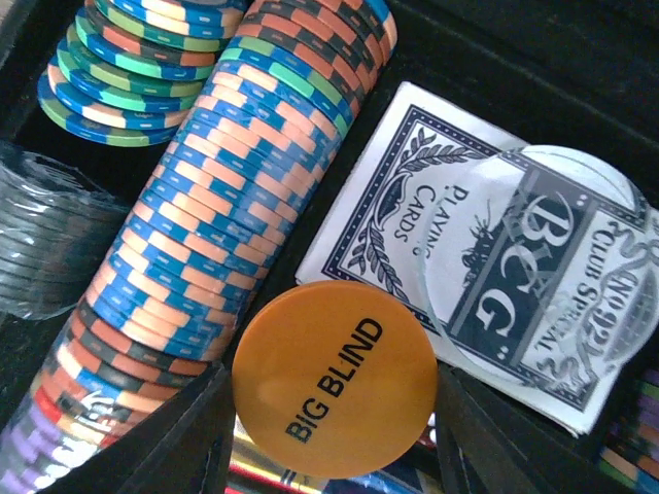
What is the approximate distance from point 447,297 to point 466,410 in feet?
0.11

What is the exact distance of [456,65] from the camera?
0.11 metres

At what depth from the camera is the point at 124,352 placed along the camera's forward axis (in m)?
0.09

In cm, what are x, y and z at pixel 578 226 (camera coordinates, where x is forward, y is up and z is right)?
(10.6, 0.5, 6.7)

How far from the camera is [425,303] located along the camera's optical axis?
10.6 cm

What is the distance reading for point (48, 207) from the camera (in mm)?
98

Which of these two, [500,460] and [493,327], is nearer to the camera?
[500,460]

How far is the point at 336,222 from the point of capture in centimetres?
10.9

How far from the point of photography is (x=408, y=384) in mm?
90

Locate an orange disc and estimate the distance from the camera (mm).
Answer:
(334,379), 89 mm

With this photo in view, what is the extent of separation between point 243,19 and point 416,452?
0.420 feet

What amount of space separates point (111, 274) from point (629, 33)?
0.455 feet

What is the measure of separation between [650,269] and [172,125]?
13.6 cm

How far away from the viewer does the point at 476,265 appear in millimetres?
106

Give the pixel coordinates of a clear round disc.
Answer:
(541, 257)

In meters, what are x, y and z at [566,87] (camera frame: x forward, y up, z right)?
(0.101, 0.040, 0.061)

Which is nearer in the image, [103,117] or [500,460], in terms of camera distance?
[500,460]

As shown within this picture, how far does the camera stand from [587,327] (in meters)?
0.11

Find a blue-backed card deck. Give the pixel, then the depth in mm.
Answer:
(412, 195), 109 mm
